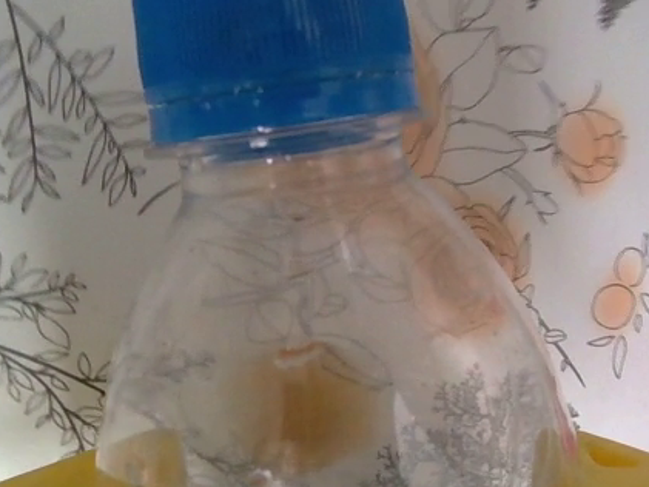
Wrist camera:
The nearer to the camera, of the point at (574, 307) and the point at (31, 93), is the point at (31, 93).
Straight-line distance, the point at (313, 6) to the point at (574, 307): 10 cm.
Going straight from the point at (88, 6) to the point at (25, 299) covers 5 cm.
